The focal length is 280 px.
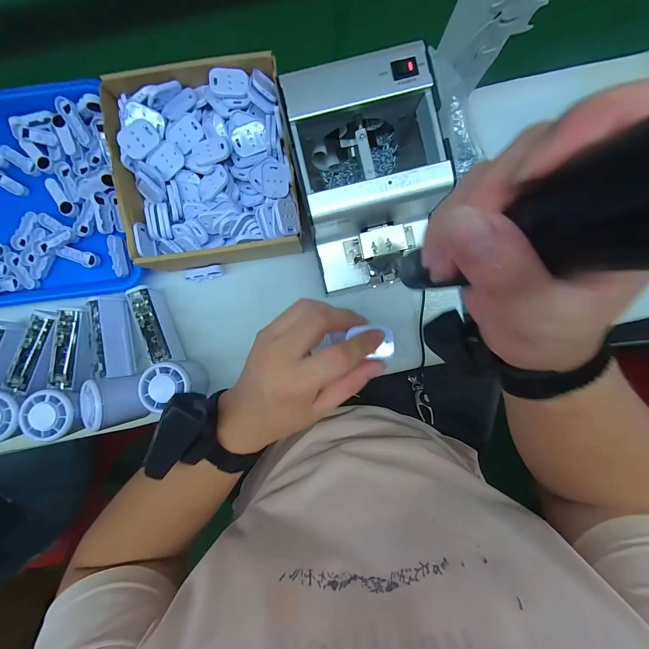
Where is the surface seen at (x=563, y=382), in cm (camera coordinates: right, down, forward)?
(14.3, 3.5, 16.9)

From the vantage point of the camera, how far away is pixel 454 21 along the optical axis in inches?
10.29

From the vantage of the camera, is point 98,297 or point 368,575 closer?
point 368,575

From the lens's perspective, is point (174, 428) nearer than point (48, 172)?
Yes

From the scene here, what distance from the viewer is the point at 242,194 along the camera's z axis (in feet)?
1.082

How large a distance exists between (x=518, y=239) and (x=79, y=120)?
494 mm

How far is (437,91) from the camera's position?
0.759 feet

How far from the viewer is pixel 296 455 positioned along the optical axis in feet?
1.082

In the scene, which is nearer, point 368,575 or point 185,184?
point 368,575

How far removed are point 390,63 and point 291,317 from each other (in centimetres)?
21.9

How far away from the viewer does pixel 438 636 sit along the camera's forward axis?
172 millimetres

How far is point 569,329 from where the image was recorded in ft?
0.398

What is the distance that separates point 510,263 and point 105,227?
440 mm

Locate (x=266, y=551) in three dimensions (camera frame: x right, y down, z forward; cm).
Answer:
(-4.6, 18.1, 22.6)

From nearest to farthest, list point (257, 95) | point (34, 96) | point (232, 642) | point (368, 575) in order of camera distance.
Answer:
1. point (232, 642)
2. point (368, 575)
3. point (257, 95)
4. point (34, 96)

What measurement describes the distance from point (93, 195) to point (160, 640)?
17.13 inches

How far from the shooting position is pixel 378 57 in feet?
0.746

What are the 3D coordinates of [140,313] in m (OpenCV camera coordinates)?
(-0.220, -0.013, 0.339)

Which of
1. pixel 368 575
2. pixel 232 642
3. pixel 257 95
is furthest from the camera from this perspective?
pixel 257 95

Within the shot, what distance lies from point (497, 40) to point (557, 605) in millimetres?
427

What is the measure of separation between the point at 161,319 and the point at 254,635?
30.5 centimetres

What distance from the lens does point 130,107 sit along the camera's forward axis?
299 mm

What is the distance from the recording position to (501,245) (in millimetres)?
100
